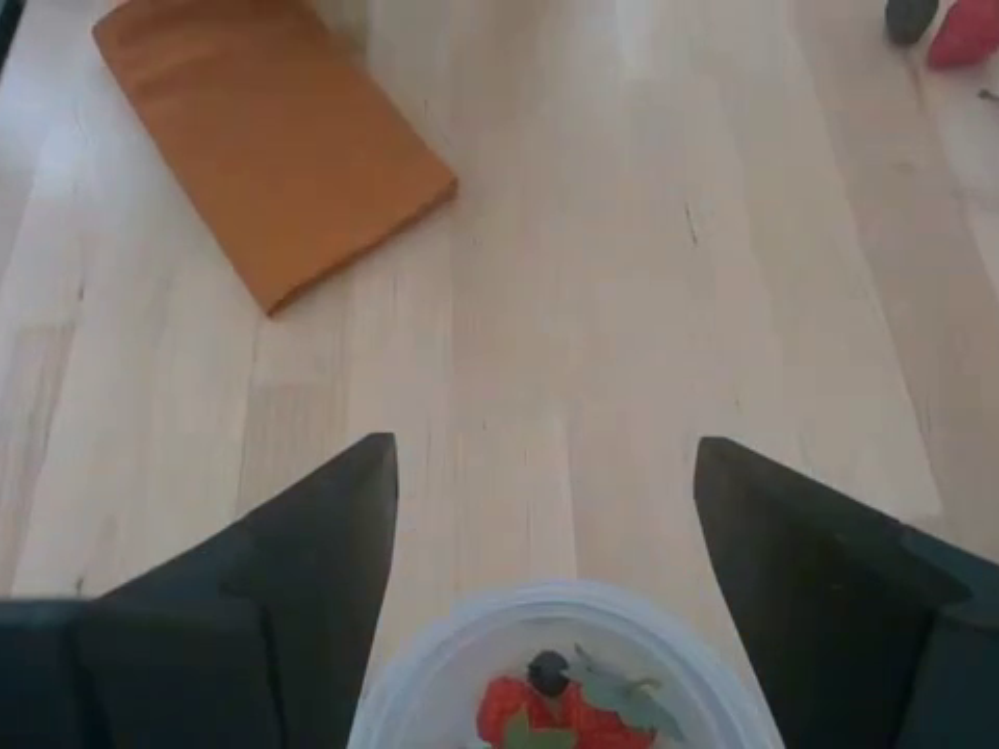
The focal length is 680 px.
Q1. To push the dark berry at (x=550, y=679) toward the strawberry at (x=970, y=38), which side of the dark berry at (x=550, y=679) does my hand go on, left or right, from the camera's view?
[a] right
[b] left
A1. b

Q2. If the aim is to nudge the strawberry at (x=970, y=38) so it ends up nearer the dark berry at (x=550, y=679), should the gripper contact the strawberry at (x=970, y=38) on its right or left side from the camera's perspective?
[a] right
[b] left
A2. a

